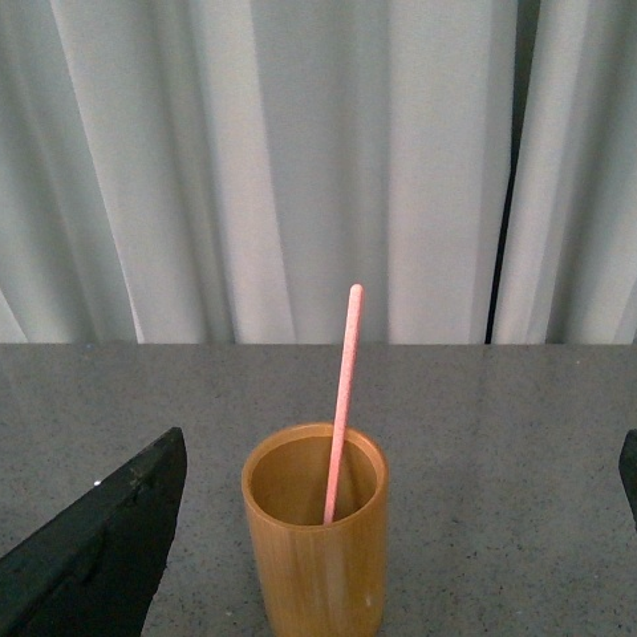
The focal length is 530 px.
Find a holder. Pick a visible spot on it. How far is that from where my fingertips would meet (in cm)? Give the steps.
Where the fingertips would meet: pixel (391, 443), depth ~ 10.0 cm
Holder: pixel (316, 558), depth ~ 27.3 cm
Ahead = object depth - fingertip depth = 27.3 - 10.0 = 17.3 cm
Right of the fingertips ~ -2.5 cm
Down from the fingertips ~ 9.9 cm
Distance = sqrt(ahead**2 + right**2 + down**2) = sqrt(17.3**2 + (-2.5)**2 + 9.9**2) = 20.1 cm
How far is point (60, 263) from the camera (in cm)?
65.5
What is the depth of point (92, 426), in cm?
54.1
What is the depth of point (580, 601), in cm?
35.9
